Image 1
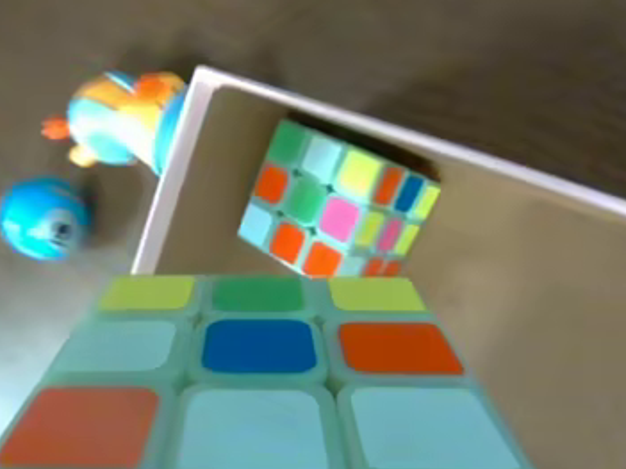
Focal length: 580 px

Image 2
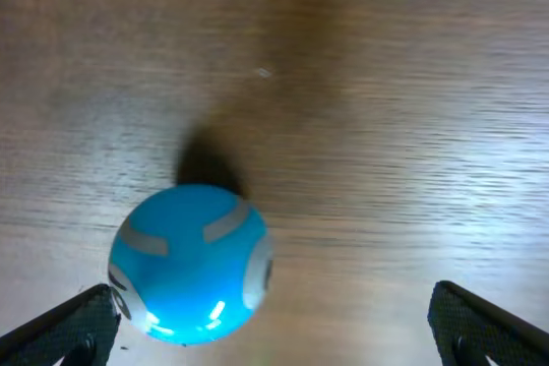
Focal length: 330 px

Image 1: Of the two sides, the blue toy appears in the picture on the left.
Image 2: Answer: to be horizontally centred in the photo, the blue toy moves right.
